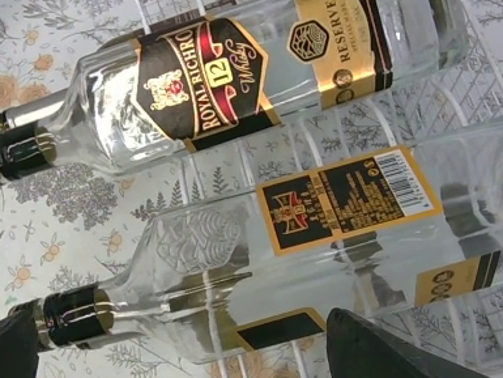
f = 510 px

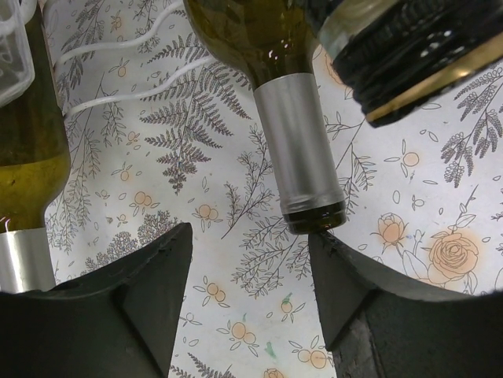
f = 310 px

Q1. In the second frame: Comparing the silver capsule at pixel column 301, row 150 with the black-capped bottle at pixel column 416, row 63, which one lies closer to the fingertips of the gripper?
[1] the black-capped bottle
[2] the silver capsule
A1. [2] the silver capsule

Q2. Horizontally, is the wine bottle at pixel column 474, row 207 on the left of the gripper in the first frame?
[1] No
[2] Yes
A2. [1] No

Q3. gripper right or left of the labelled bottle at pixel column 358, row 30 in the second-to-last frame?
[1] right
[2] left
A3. [2] left

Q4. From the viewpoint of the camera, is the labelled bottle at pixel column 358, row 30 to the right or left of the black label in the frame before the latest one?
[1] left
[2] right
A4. [2] right

